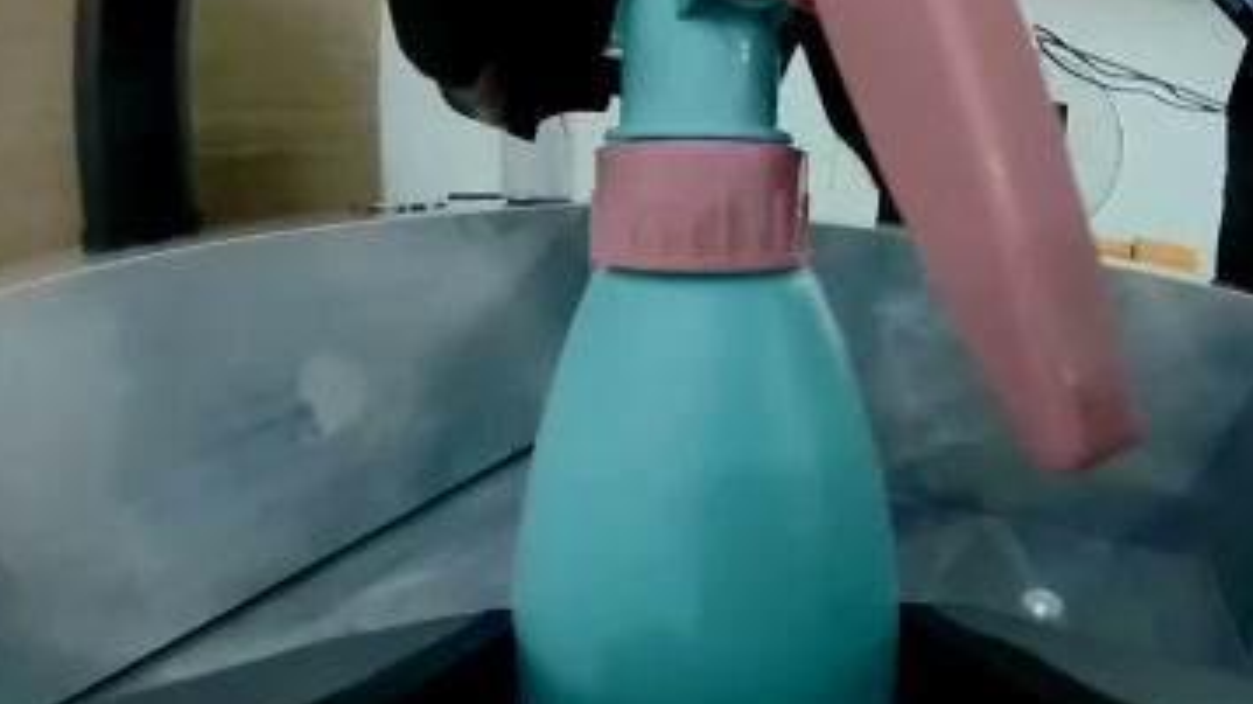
Input: Ignore everything else; how wide is the pink collar?
Output: Approximately 0.015 meters.
Input: need distance the teal spray bottle located at column 698, row 618 to the pink collar located at column 698, row 208
Output: About 0.049 meters, straight-line.
Input: How big is the pink collar along its longest side?
Output: It comes to about 0.026 meters.
Input: How far away does the teal spray bottle sit from the point where this was shot?
Output: Somewhere near 0.059 meters.
